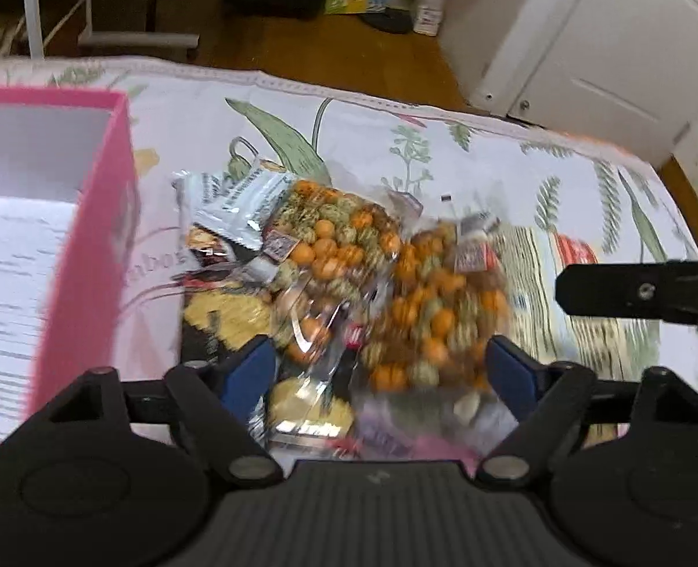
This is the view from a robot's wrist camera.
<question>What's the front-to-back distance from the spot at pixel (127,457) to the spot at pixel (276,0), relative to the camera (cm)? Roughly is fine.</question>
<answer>approximately 119 cm</answer>
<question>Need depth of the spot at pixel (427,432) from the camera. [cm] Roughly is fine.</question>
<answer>approximately 27 cm</answer>
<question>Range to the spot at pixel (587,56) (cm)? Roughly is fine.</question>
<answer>approximately 110 cm</answer>
